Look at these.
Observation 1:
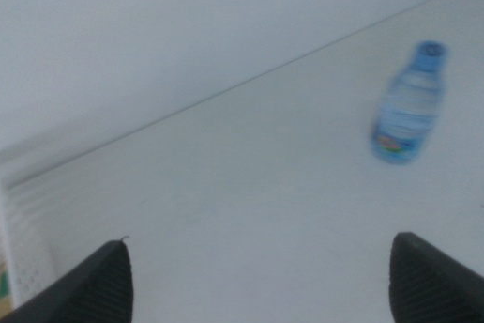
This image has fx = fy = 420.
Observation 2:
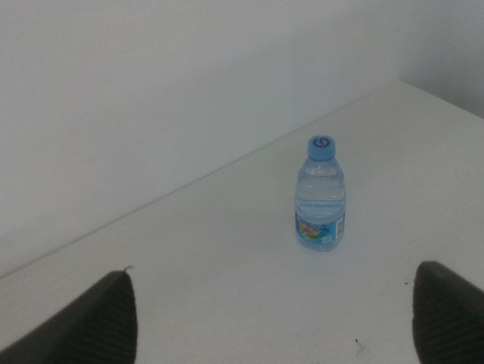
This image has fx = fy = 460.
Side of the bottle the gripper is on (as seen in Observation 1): left
